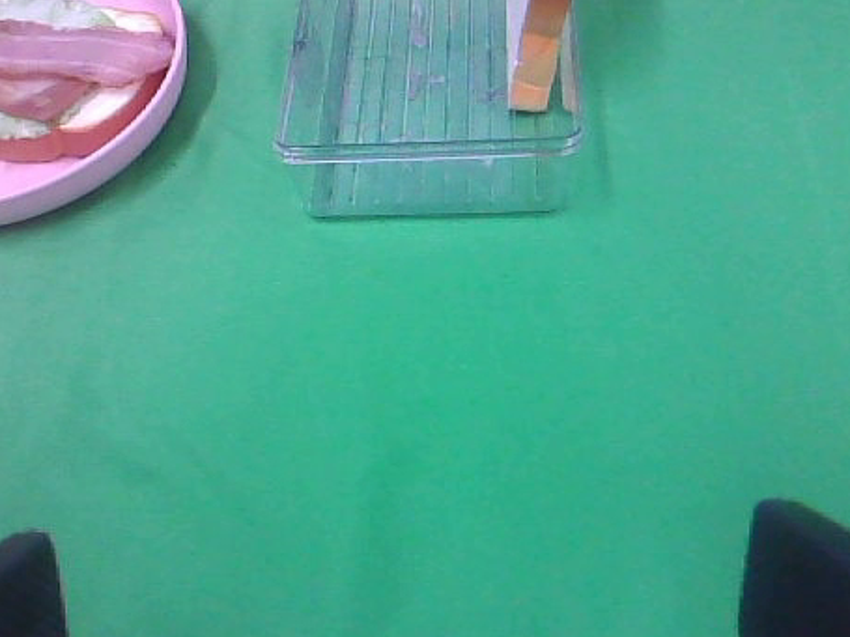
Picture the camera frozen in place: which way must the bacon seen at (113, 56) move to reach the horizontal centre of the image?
Right.

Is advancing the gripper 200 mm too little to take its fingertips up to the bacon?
Yep.

